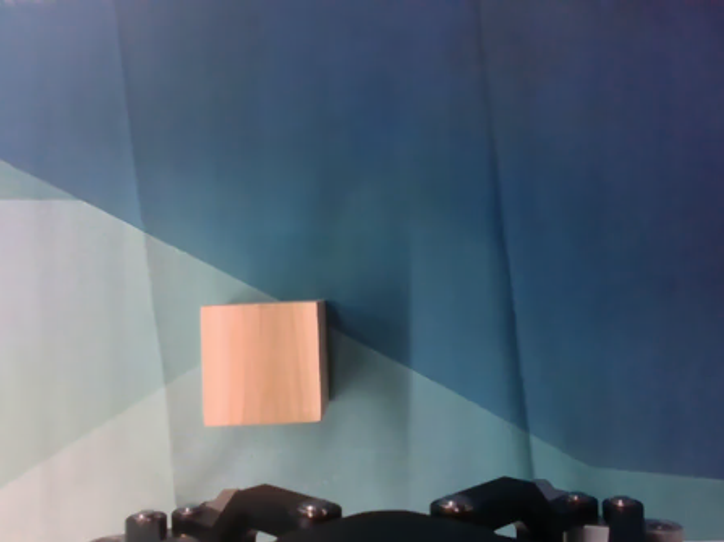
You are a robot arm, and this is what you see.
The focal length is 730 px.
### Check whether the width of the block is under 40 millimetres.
No.

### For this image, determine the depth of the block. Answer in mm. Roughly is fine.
361

